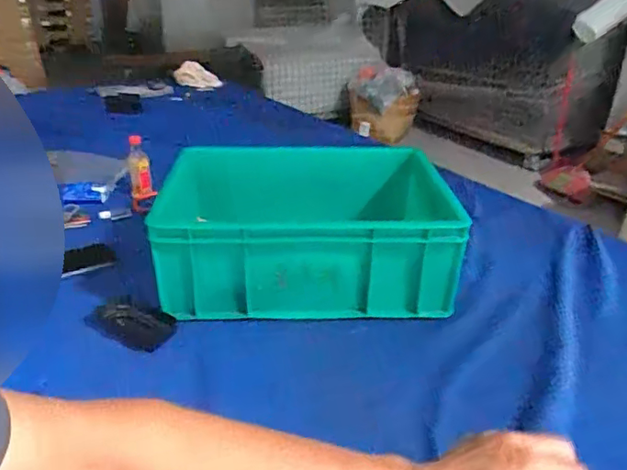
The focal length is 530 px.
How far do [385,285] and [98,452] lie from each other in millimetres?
438

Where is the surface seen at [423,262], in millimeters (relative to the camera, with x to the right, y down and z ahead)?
(139, 34, 671)

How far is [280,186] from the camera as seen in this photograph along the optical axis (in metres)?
0.972

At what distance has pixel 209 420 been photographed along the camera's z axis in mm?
374

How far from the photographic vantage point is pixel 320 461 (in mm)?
375

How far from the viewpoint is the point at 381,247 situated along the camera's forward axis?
2.166 feet

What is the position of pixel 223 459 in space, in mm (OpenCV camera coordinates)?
(-61, 152, 357)

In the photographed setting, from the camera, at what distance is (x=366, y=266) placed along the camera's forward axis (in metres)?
0.676

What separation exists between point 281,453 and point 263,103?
1.459m

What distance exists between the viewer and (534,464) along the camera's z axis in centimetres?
37.6

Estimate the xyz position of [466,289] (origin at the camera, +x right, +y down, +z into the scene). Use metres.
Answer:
(0.226, 0.080, 0.784)

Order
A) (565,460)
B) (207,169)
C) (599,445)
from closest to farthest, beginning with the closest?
(565,460) < (599,445) < (207,169)

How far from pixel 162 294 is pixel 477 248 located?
1.688 ft

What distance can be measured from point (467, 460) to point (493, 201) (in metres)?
0.741

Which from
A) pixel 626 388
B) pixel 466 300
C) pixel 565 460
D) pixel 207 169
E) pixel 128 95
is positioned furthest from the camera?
pixel 128 95

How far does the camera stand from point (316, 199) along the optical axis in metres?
1.010

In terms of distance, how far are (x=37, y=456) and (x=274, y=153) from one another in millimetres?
693

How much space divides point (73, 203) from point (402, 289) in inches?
25.55

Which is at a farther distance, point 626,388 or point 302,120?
point 302,120

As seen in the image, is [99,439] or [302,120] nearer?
[99,439]

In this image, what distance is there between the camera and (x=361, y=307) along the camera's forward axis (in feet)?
2.306

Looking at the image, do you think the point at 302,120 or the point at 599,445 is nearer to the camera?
the point at 599,445

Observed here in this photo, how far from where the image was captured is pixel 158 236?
2.078 ft
